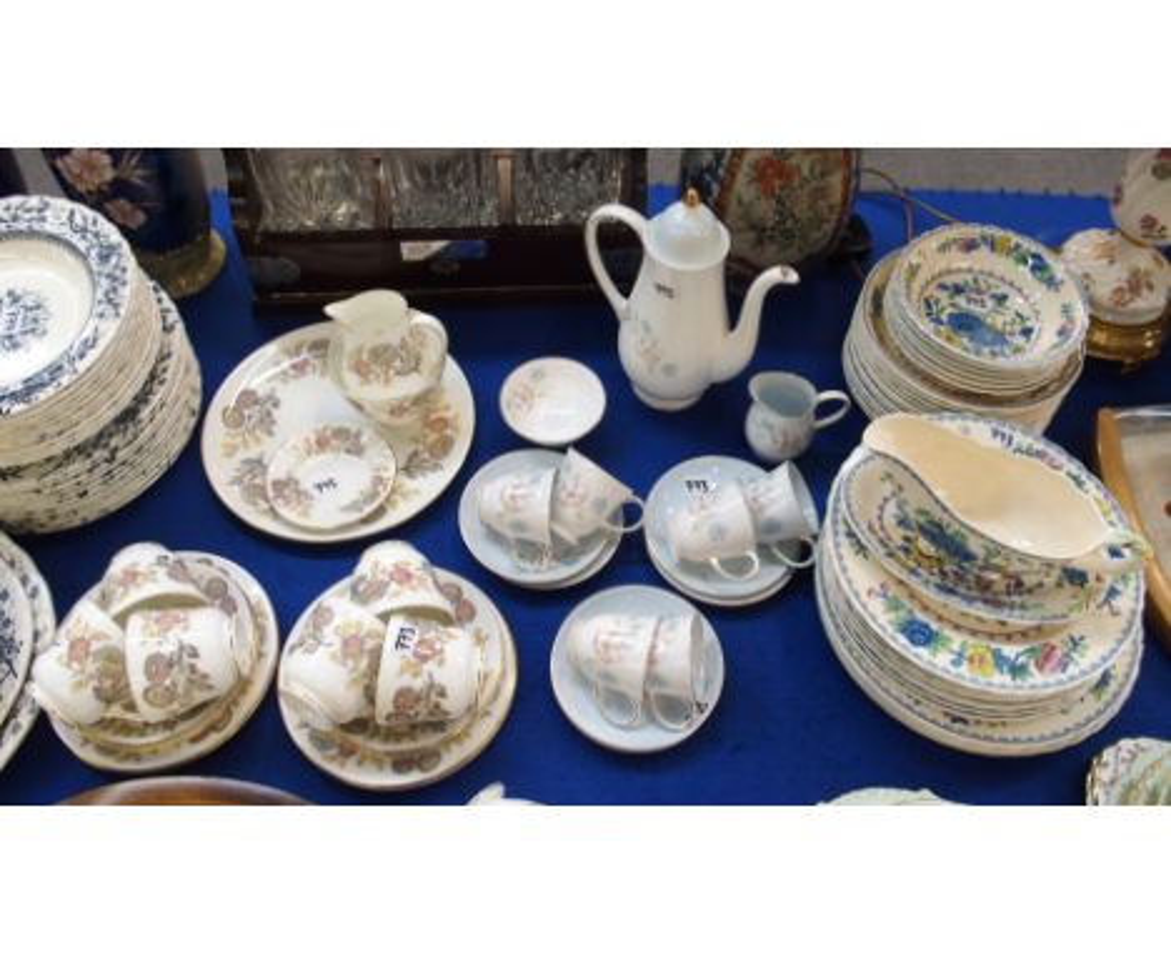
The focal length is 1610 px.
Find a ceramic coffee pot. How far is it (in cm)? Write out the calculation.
Position in the image: (679, 304)
Opposite edges: (664, 211), (696, 399)
Apparent span = √((696 − 664)² + (399 − 211)²) = 191 px
Actual span ≈ 16.3 cm
Depth = focal length × actual span / apparent span = 1610 × 16.3 / 191 = 137.4 cm
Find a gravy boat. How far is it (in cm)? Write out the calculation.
Position in the image: (1002, 511)
Opposite edges: (864, 436), (1122, 574)
Apparent span = √((1122 − 864)² + (574 − 436)²) = 293 px
Actual span ≈ 23.2 cm
Depth = focal length × actual span / apparent span = 1610 × 23.2 / 293 = 127.5 cm
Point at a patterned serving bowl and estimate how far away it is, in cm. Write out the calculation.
Position in the image: (987, 306)
Opposite edges: (892, 276), (1084, 339)
Apparent span = √((1084 − 892)² + (339 − 276)²) = 202 px
Actual span ≈ 18.1 cm
Depth = focal length × actual span / apparent span = 1610 × 18.1 / 202 = 144.3 cm
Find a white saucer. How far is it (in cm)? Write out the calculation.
Position in the image: (581, 689)
Opposite edges: (604, 744), (656, 589)
Apparent span = √((656 − 604)² + (744 − 589)²) = 163 px
Actual span ≈ 13.2 cm
Depth = focal length × actual span / apparent span = 1610 × 13.2 / 163 = 130.4 cm
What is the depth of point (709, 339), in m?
1.391
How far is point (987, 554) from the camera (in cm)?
122.5
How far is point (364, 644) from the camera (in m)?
1.215
